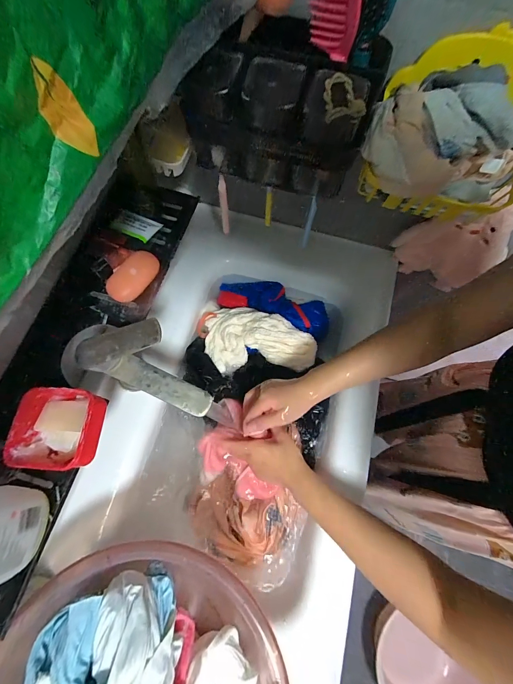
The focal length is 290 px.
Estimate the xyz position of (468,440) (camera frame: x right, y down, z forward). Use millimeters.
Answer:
(314, 146, 432)

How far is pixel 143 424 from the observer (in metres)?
0.556

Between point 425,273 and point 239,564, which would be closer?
point 239,564

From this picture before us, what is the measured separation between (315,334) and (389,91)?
424 millimetres

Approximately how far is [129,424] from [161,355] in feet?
0.463

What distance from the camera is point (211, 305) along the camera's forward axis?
0.632 metres

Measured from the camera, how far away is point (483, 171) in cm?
35.1

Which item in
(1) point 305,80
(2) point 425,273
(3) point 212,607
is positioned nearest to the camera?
(1) point 305,80

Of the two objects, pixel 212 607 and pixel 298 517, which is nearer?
pixel 212 607

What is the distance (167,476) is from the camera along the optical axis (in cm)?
53.1

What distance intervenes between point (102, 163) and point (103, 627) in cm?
46.5

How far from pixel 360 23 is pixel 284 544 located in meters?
0.703

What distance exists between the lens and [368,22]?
297 mm

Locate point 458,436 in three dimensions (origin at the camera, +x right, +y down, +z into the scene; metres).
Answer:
(0.309, 0.145, 0.446)

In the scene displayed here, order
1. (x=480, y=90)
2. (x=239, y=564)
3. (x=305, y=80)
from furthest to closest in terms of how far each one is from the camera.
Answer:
(x=239, y=564)
(x=305, y=80)
(x=480, y=90)

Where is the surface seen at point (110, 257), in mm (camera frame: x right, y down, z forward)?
(-208, -121, 415)

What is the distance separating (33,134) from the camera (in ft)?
0.491

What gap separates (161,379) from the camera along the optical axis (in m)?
0.402

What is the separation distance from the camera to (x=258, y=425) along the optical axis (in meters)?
0.432

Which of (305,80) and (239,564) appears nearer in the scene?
(305,80)

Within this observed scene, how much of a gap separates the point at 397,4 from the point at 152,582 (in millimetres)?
725

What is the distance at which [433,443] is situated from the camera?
0.493 meters

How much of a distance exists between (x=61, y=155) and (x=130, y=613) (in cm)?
45.6
